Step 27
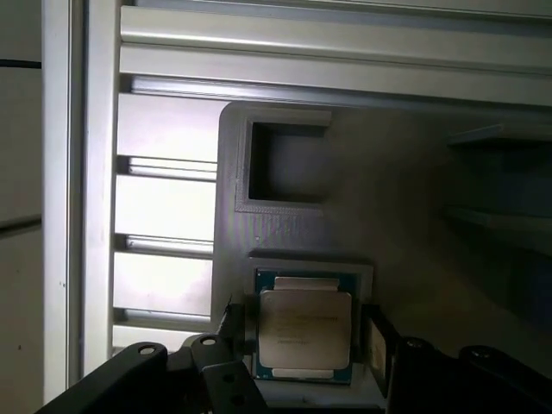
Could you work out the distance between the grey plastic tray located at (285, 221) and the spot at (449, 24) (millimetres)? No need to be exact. About 121 millimetres.
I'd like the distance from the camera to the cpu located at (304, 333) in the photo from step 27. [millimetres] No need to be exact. About 156 millimetres.
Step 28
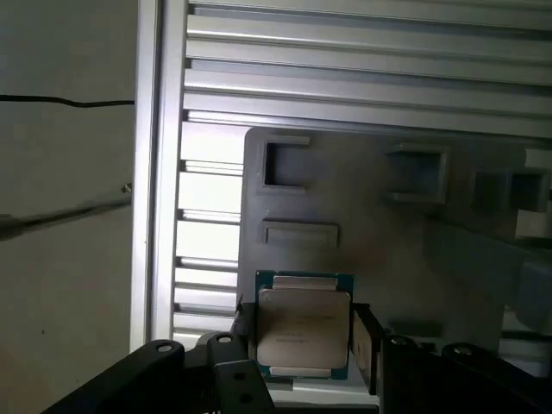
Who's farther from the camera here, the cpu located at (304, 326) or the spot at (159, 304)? The spot at (159, 304).
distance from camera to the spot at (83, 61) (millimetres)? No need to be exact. About 1071 millimetres.
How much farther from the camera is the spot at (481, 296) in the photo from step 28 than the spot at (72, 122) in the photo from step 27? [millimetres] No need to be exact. 107 millimetres.
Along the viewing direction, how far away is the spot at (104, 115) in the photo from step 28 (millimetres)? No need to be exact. About 1087 millimetres.
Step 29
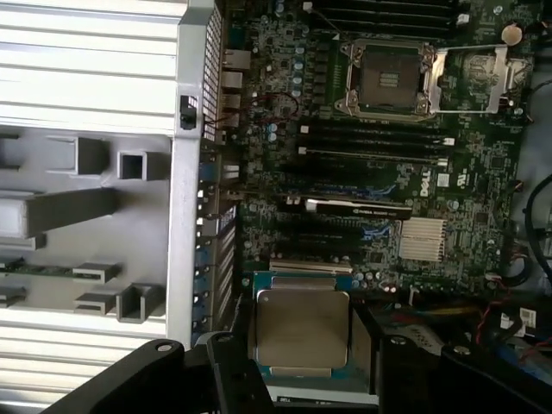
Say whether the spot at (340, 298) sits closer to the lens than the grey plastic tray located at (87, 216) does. Yes.
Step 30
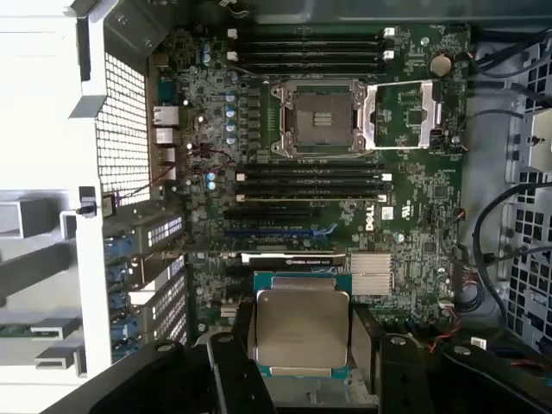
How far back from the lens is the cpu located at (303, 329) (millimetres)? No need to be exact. About 159 millimetres.
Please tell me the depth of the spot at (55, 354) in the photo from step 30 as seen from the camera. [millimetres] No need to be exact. About 381 millimetres.
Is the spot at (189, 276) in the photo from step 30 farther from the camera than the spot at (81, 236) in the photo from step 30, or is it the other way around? The spot at (189, 276) in the photo from step 30.
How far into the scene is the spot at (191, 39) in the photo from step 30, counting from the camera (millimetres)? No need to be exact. About 335 millimetres.
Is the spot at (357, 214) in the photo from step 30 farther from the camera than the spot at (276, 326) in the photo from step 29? Yes.
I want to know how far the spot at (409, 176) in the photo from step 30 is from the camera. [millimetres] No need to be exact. About 349 millimetres.
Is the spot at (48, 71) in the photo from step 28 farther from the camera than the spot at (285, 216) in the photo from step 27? Yes.
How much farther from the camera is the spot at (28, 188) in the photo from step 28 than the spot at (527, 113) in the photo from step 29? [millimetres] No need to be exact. 764 millimetres.
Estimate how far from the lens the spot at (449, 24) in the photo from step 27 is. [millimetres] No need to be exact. About 159 millimetres.
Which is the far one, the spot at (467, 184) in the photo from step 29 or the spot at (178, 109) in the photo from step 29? The spot at (467, 184) in the photo from step 29.
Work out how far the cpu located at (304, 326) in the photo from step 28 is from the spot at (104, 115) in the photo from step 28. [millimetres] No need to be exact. About 1147 millimetres.
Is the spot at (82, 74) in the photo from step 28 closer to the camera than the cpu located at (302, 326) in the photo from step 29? No.
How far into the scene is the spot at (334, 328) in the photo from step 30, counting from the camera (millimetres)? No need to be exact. About 159 millimetres.
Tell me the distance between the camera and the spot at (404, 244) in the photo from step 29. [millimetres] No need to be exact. About 357 millimetres.
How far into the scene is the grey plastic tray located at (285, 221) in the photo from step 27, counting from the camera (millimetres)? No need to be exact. About 163 millimetres.
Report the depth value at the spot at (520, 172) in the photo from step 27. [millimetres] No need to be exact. About 146 millimetres.
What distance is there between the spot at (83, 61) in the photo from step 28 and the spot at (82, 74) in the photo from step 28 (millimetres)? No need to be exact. About 40 millimetres.
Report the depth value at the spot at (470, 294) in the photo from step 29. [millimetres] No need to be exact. About 367 millimetres.
